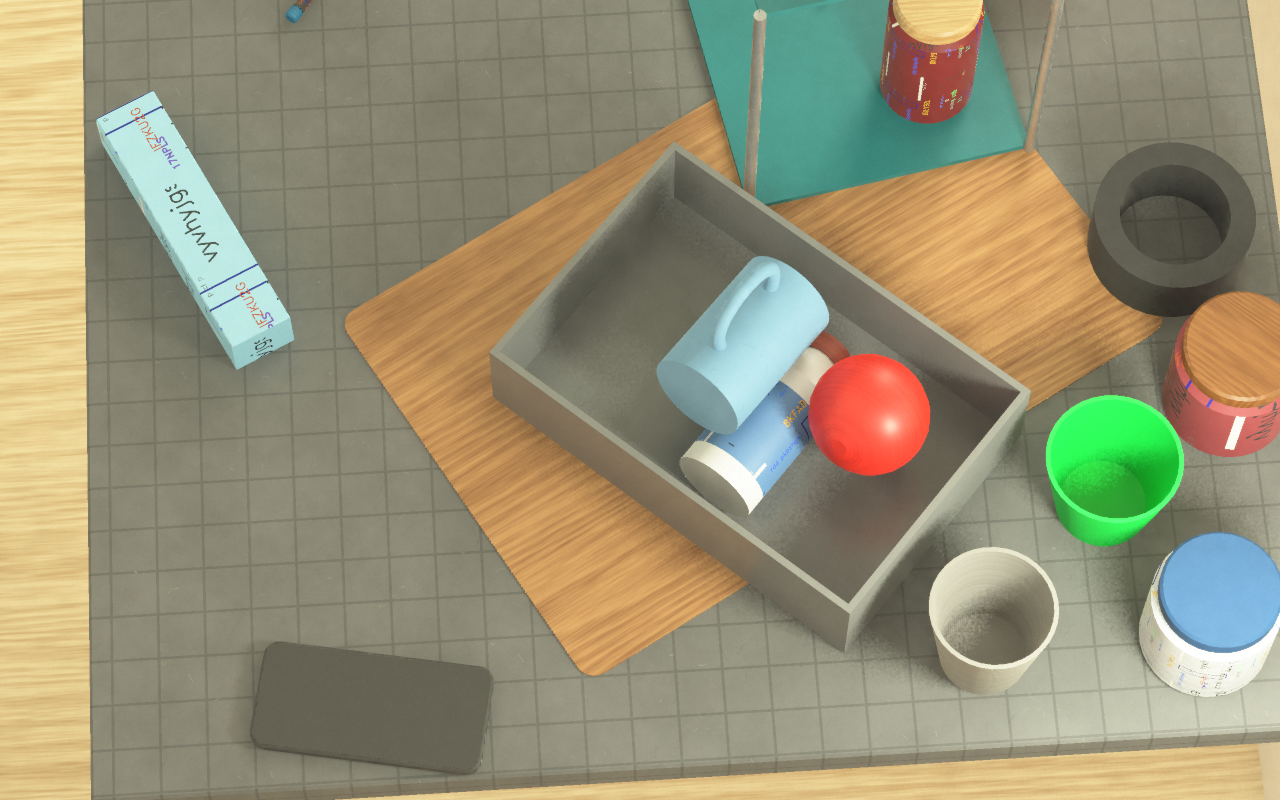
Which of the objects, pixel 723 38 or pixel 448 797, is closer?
pixel 723 38

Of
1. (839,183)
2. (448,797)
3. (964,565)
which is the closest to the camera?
(964,565)

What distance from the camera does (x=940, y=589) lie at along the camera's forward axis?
8.552ft

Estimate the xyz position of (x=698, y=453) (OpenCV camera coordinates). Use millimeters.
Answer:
(39, 35, 2663)

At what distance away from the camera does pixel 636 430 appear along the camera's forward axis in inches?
107.37

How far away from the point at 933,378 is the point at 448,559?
13.93 inches

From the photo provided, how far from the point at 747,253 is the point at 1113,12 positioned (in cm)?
32.6

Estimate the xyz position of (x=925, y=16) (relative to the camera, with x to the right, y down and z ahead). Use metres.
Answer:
(0.192, -0.258, 2.704)

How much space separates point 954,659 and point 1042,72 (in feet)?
1.348

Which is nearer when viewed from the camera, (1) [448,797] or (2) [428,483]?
(2) [428,483]

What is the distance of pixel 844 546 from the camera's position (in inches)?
106.07

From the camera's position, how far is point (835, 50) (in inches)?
111.83

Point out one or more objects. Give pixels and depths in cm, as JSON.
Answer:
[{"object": "cup", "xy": [991, 617], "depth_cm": 267.5}]

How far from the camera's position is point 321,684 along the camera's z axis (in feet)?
8.697

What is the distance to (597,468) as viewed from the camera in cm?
271.0

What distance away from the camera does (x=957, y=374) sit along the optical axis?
8.887 ft

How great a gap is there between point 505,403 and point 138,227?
11.45 inches

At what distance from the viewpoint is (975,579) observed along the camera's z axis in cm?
263.4
